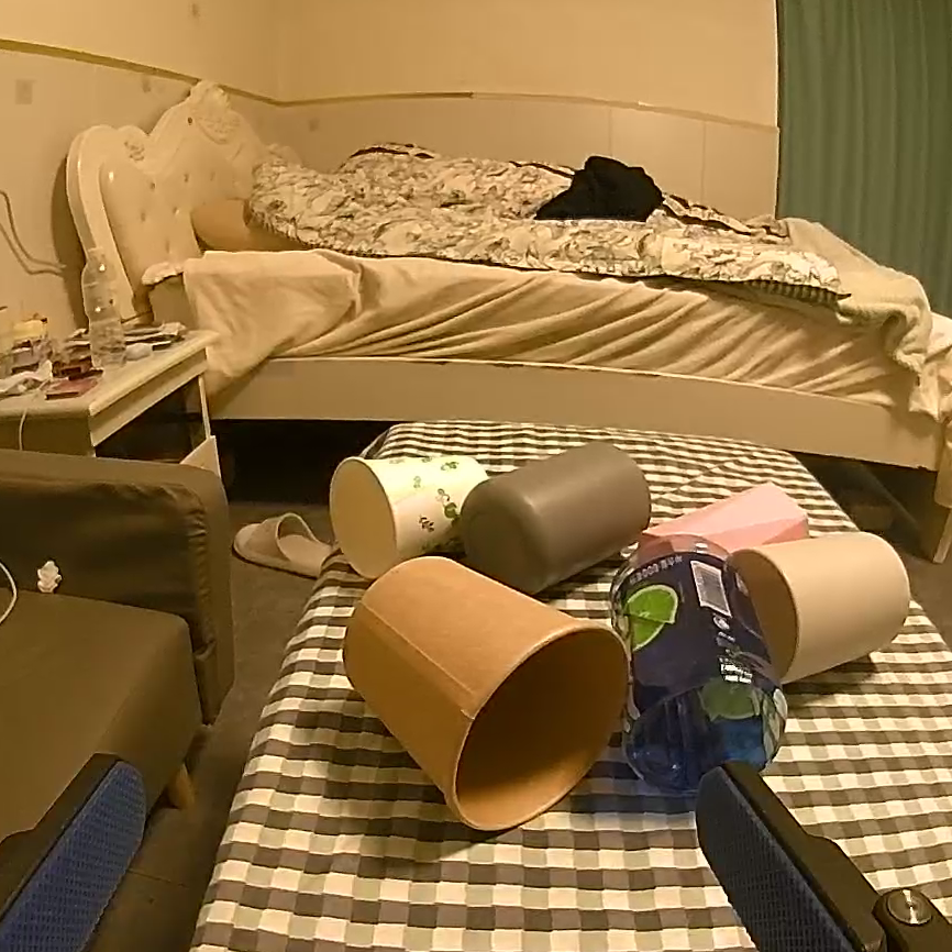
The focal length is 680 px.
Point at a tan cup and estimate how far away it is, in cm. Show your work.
Position in the image: (550, 679)
Edge pixels: (344, 644), (603, 753)
Apparent size = sqrt((603 - 344)^2 + (753 - 644)^2) = 281 px
Real size: about 11.5 cm
Distance = focal length * real size / apparent size = 680 * 11.5 / 281 = 27.8 cm
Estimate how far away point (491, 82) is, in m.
2.20
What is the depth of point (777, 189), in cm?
222.8
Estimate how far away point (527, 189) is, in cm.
169.8
